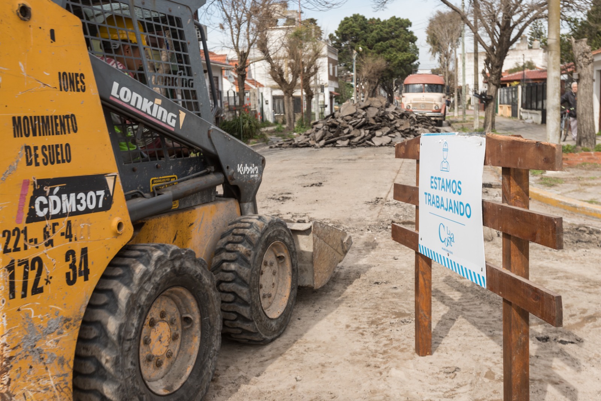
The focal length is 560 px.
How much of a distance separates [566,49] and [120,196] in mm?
36151

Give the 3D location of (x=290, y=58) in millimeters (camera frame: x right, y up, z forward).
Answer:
(-647, 9240, 36656)

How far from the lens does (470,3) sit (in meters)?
24.5

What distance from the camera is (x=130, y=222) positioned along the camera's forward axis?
2.83 metres

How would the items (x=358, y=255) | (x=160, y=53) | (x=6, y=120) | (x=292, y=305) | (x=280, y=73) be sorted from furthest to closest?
(x=280, y=73), (x=358, y=255), (x=292, y=305), (x=160, y=53), (x=6, y=120)

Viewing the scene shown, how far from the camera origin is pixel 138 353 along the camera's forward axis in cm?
272

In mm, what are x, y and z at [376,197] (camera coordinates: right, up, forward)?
(1408, 52, 10492)

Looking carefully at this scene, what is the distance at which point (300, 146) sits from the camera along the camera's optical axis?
2455cm

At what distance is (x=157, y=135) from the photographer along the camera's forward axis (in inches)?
149

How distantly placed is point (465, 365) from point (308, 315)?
1.48m

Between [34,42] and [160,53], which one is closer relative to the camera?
[34,42]

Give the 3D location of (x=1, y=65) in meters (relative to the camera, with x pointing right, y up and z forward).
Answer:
(-1.18, 0.53, 2.23)

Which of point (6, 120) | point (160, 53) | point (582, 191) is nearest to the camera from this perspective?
point (6, 120)

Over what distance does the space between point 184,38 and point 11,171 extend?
211 centimetres

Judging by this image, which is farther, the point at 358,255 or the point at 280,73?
the point at 280,73

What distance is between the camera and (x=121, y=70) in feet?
10.6

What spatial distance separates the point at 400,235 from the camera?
4.20 m

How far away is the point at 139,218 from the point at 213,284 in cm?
59

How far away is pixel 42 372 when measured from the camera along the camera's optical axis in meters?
2.35

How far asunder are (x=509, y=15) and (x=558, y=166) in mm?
21398

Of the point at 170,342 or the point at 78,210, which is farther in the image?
the point at 170,342

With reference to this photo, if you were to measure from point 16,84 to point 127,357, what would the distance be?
1275 millimetres

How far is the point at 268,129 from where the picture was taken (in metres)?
39.2
